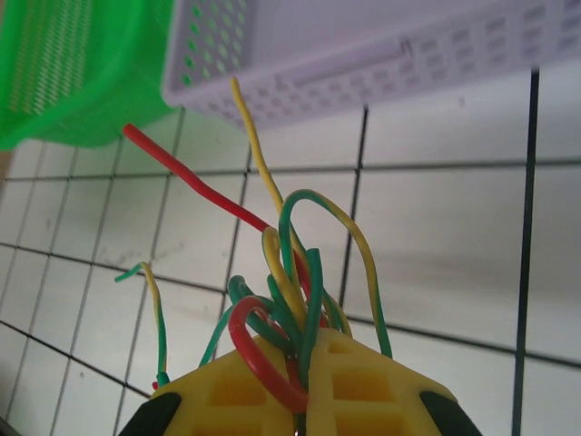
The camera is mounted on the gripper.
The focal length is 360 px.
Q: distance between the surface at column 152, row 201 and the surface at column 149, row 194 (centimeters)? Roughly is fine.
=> 1 cm
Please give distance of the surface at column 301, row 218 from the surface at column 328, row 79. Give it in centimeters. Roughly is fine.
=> 10 cm
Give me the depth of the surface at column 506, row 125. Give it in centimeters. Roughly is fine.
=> 20 cm
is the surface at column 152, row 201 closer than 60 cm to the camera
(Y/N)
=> Y
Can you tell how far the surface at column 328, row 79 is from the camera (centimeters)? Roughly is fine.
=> 21 cm
